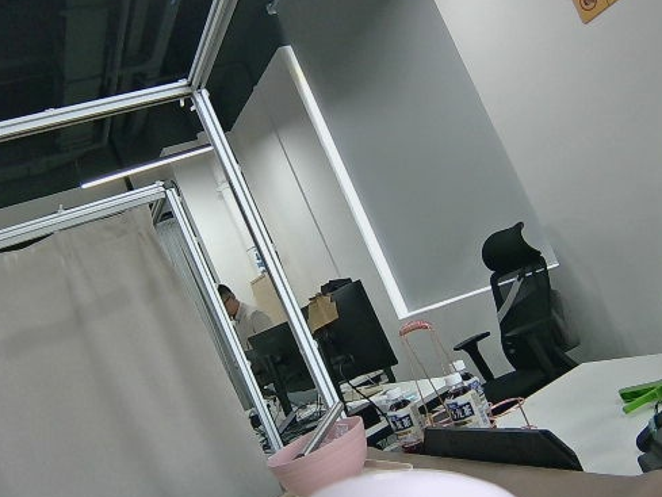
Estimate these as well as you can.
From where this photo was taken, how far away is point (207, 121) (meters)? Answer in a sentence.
The distance between the lens and point (207, 121) is 1.46 m.
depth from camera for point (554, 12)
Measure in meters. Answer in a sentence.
Point (554, 12) lies at roughly 2.80 m from the camera.
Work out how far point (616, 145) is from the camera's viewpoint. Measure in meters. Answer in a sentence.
The range from the camera to point (616, 145) is 2.72 m.
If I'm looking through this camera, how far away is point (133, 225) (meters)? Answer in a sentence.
In this image, the depth of point (133, 225) is roughly 1.97 m.
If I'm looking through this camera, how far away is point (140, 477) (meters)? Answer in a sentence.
Relative to the camera, point (140, 477) sits at a depth of 1.78 m.
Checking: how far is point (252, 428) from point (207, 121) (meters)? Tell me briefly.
Straight-line distance, point (252, 428) to point (207, 121): 0.96 m.
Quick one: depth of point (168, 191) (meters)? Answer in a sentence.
Point (168, 191) is at a depth of 2.03 m.
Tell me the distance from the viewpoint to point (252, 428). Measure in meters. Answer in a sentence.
The camera sees point (252, 428) at a depth of 1.92 m.
